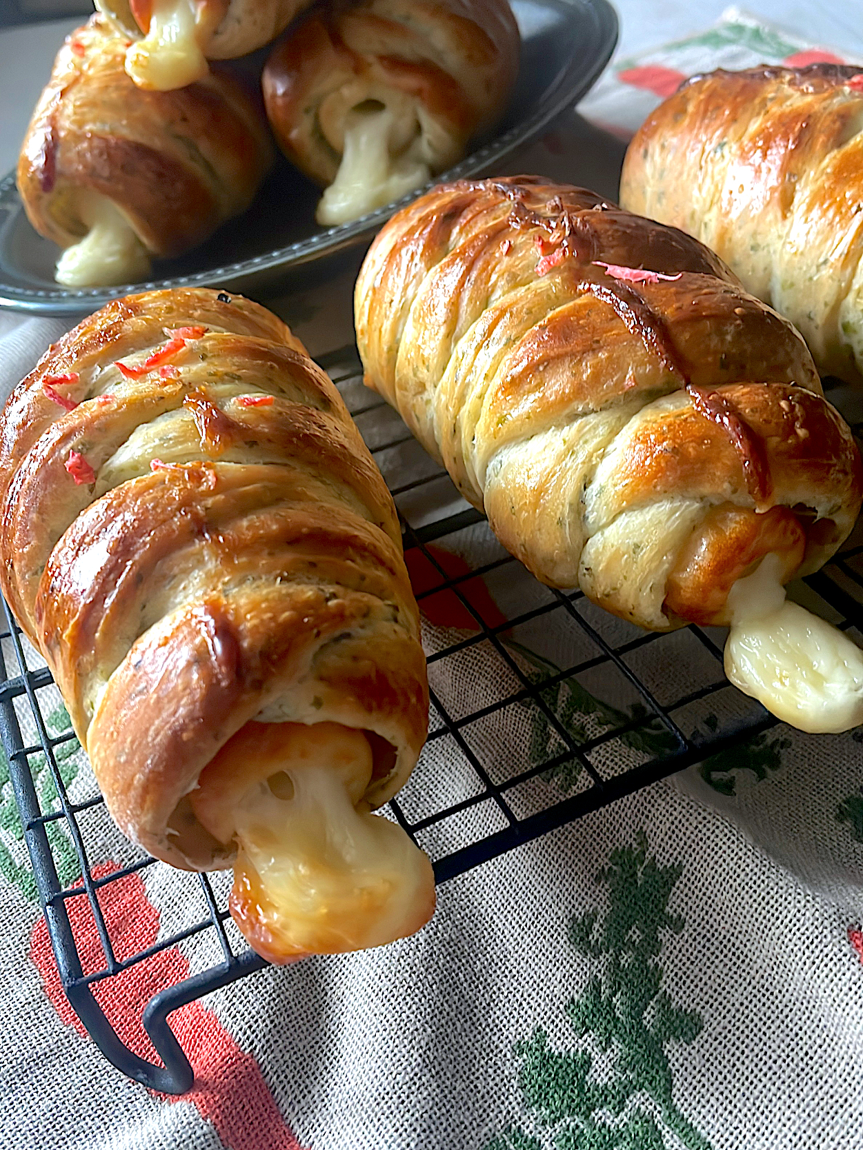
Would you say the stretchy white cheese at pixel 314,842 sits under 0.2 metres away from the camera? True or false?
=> false
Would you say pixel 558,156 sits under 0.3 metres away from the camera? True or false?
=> false
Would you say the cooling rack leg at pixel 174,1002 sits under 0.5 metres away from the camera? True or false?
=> true
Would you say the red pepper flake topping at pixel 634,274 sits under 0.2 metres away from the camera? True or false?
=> false
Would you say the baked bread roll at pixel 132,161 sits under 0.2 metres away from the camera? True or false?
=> false
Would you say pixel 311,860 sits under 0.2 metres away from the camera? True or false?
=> false
